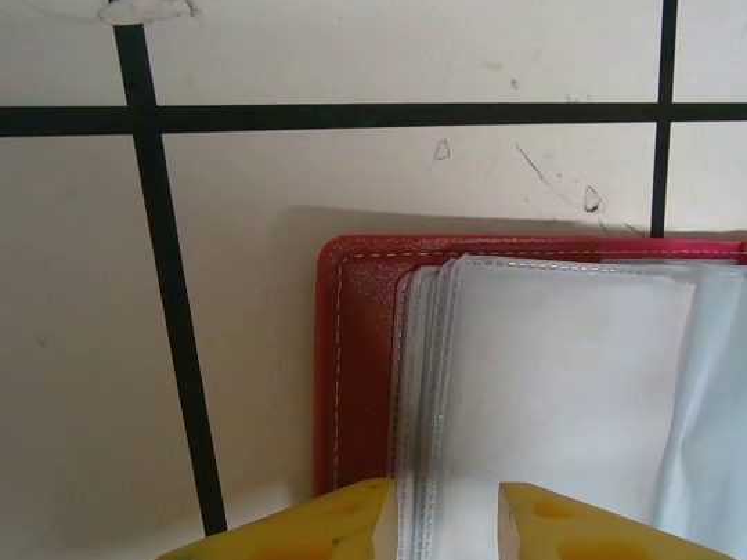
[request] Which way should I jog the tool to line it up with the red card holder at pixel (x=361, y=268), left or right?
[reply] With the gripper as reference, the red card holder at pixel (x=361, y=268) sits to the left.
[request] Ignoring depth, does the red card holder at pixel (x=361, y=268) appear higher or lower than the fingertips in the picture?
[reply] The red card holder at pixel (x=361, y=268) is higher in the picture.
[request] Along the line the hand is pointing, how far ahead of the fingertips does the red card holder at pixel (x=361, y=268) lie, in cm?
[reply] Counting only the direction the gripper points, the red card holder at pixel (x=361, y=268) is ahead of the jaw tips by 2.0 cm.
